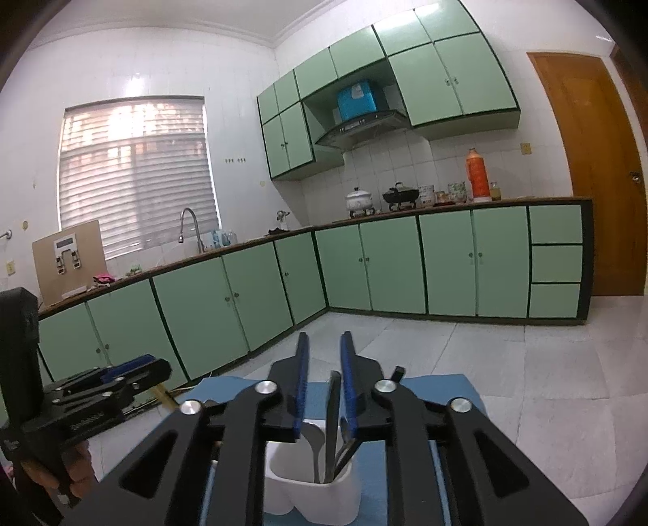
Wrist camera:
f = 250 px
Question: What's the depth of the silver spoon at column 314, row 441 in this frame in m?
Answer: Looks like 0.20 m.

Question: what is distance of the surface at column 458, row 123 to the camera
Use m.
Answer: It's roughly 1.25 m from the lens.

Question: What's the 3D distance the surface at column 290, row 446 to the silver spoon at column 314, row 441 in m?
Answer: About 0.02 m, straight-line.

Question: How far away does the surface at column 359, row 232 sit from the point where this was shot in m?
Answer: 1.82 m.

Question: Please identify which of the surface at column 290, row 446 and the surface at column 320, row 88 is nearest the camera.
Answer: Looks like the surface at column 290, row 446.

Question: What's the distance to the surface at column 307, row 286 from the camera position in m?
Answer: It's about 2.07 m away.

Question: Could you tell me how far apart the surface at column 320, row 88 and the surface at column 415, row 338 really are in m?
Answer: Roughly 2.11 m.

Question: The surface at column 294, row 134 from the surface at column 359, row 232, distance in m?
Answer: Roughly 1.14 m in a straight line.

